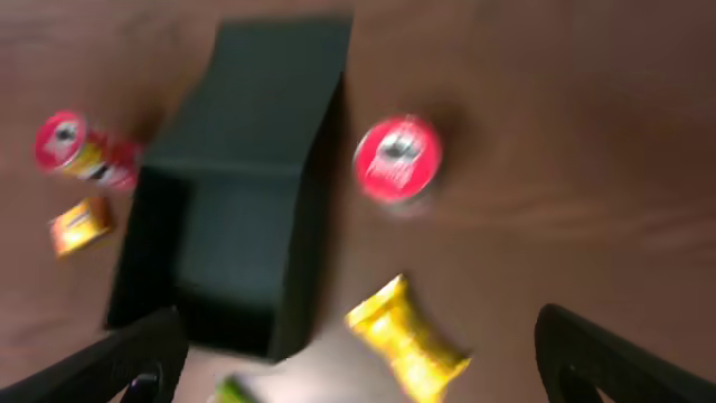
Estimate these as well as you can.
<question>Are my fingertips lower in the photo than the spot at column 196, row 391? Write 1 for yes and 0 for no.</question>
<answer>0</answer>
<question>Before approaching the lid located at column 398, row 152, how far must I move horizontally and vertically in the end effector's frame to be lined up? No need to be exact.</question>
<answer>Right: 36 millimetres, down: 22 millimetres</answer>
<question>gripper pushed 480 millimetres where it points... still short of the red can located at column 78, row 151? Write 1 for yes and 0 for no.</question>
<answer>0</answer>
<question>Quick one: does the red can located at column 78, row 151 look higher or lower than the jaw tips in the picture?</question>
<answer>Higher</answer>
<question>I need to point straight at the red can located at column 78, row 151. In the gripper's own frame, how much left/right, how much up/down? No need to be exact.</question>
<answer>Left: 314 millimetres, down: 48 millimetres</answer>
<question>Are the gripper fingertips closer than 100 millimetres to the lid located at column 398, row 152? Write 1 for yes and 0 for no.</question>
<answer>0</answer>
